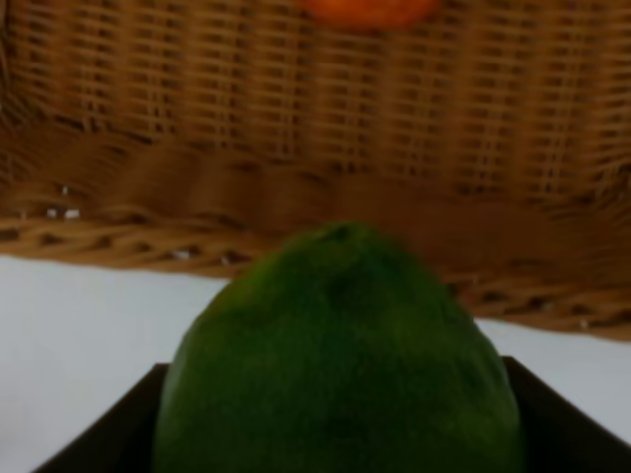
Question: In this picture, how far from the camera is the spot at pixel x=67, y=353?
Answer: 262mm

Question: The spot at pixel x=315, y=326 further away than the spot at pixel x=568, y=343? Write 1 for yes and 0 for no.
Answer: 0

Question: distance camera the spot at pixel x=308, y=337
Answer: 94mm

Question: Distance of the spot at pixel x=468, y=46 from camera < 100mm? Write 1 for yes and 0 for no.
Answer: 0

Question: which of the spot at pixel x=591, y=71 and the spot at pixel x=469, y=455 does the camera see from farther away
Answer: the spot at pixel x=591, y=71

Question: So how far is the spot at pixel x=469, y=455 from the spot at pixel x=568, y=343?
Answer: 186mm

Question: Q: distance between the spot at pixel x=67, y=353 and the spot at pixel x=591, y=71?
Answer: 241mm

